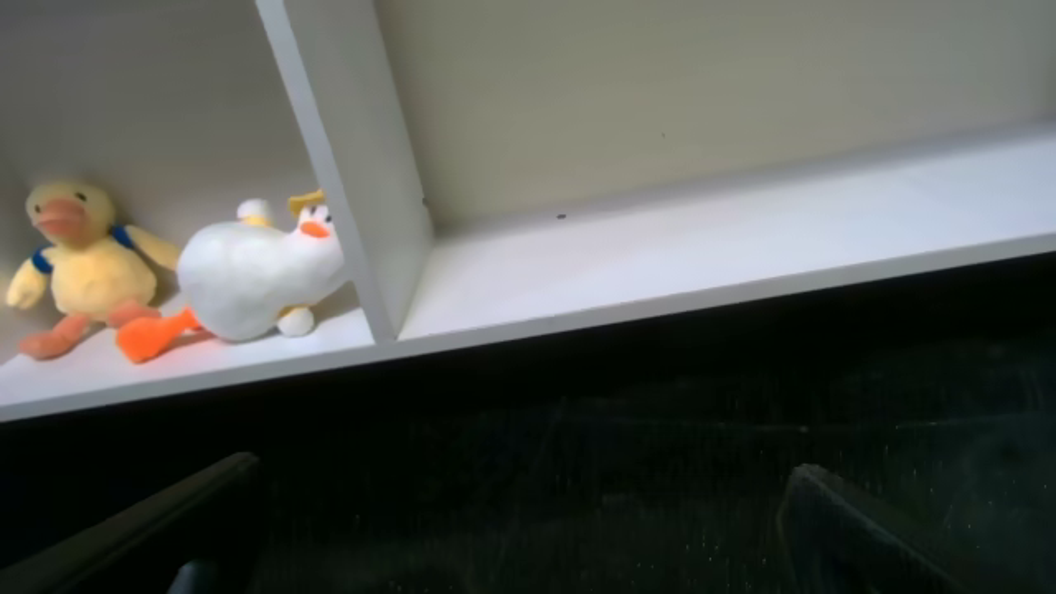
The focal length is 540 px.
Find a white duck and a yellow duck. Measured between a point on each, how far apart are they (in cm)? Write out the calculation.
White duck: pixel (248, 282), depth: about 31.9 cm
Yellow duck: pixel (75, 263), depth: about 39.1 cm
Offset in the image plane: about 16.5 cm
Depth offset = 39.1 - 31.9 = 7.2 cm
Distance = sqrt(offset in the image plane^2 + depth offset^2) = sqrt(16.5^2 + 7.2^2) = 18.0 cm
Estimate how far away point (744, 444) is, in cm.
31.1
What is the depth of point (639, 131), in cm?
44.1
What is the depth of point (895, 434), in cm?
29.5
